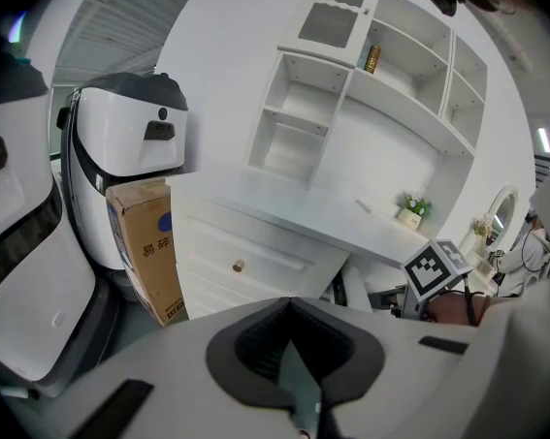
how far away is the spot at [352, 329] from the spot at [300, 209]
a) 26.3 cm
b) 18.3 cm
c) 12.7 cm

a)

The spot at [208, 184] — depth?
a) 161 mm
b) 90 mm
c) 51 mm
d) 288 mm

d)

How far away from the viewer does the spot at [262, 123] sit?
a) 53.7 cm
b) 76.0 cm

a)

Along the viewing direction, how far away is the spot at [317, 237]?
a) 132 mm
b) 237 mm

b)

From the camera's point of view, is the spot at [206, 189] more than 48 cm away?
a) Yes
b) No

b)

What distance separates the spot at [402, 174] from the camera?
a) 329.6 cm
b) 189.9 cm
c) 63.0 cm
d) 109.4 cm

c)

